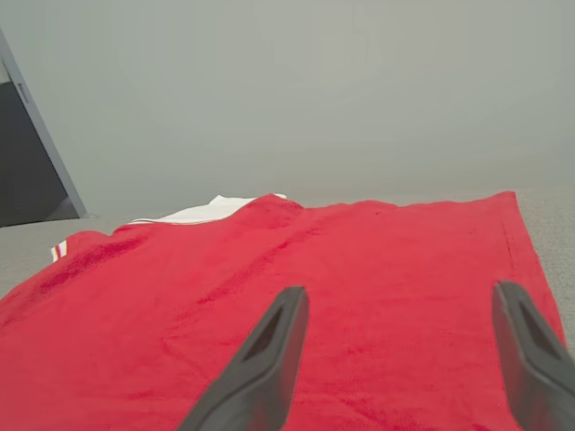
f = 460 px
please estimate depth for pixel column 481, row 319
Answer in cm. I'd estimate 26.0 centimetres.
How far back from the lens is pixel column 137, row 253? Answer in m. Estimated at 0.452 metres.
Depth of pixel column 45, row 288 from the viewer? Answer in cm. The camera is 40.9 centimetres from pixel column 45, row 288.
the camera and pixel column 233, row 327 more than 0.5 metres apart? No.
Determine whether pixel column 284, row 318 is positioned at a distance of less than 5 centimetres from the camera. No.
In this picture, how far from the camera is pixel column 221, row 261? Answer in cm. That's 40.0 centimetres.
